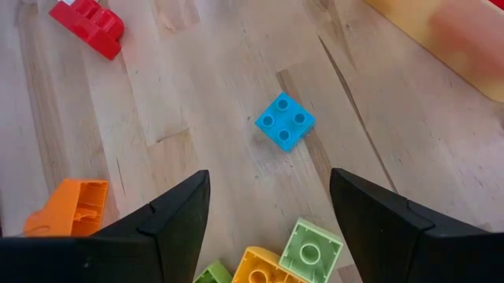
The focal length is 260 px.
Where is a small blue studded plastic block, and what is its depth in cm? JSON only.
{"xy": [286, 122], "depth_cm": 18.4}
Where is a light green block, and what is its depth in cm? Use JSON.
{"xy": [312, 251], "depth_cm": 16.9}
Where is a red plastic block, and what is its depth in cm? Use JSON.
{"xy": [90, 20], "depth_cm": 23.9}
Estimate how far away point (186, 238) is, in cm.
7.7
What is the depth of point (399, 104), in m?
0.186
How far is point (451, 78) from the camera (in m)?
0.180
